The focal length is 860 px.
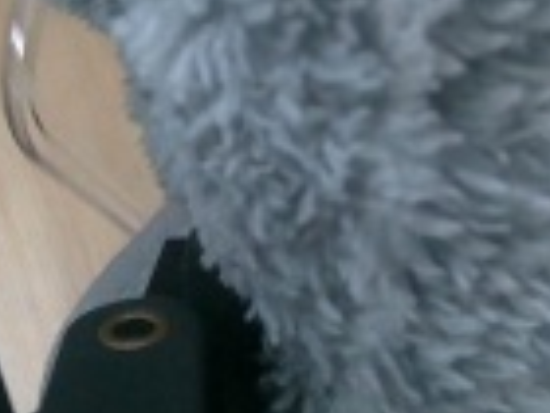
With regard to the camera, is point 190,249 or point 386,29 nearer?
point 386,29

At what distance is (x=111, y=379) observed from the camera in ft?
0.224

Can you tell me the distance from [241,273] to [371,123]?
19mm

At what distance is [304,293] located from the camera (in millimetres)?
72

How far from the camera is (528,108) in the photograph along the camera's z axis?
0.062m

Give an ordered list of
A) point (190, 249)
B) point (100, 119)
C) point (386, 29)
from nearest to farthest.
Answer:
1. point (386, 29)
2. point (190, 249)
3. point (100, 119)

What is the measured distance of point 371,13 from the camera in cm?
6.1

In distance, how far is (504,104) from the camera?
0.204 ft

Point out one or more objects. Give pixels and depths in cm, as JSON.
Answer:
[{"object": "cloth", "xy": [430, 64], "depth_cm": 6.2}]

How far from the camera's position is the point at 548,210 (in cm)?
6.5

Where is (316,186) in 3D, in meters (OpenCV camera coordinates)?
(0.003, -0.002, 0.067)

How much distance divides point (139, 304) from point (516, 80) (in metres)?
0.039

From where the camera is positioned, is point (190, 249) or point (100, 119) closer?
point (190, 249)

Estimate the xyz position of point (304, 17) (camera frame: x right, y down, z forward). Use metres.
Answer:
(0.002, -0.014, 0.063)

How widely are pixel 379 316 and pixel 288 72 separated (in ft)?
0.069

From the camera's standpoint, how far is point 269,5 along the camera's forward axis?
63mm

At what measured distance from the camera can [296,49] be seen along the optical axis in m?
0.064
